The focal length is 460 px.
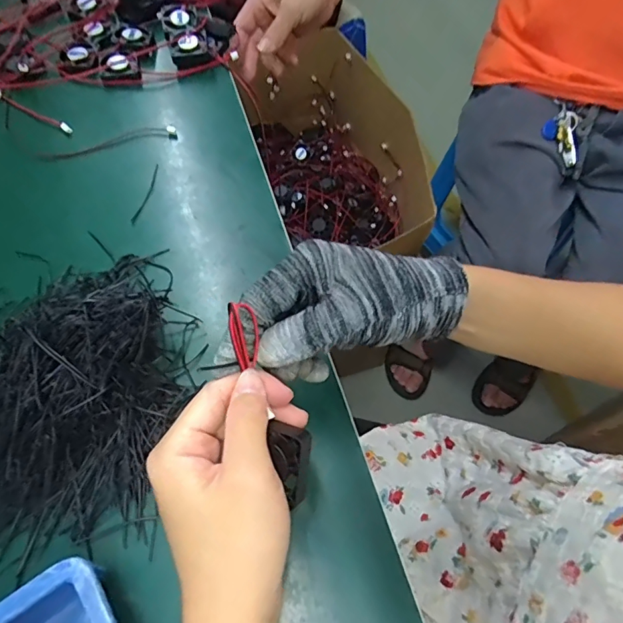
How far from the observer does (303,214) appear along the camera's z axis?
31.83 inches

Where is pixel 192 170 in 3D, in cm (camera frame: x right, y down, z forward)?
(-11.6, -13.8, 44.5)

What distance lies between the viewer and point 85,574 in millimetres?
246

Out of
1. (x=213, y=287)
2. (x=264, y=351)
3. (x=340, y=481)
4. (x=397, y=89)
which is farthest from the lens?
(x=397, y=89)

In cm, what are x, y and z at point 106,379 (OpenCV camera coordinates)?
(-13.8, 4.6, 30.9)

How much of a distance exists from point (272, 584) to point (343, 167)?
83.7 centimetres

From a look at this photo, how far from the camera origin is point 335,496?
310 mm

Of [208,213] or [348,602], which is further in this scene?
[208,213]

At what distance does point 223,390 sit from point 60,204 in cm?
30.1

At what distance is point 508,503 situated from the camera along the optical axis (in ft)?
0.95

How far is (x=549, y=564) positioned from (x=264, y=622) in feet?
0.49

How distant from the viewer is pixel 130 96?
0.49 m

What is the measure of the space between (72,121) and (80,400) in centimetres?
31.6

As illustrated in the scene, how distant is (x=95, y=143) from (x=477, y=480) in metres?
0.47

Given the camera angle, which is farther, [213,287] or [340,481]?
[213,287]

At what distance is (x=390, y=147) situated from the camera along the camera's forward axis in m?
0.83

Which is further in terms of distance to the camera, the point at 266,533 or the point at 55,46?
the point at 55,46

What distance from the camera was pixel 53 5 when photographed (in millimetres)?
546

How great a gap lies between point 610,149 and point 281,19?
490mm

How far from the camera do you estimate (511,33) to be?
2.292 feet

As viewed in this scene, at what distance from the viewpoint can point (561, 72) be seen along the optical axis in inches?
25.84

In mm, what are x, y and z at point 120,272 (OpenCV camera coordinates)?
(-159, -32, 380)

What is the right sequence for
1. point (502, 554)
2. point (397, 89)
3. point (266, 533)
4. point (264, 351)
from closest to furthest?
point (266, 533) < point (264, 351) < point (502, 554) < point (397, 89)
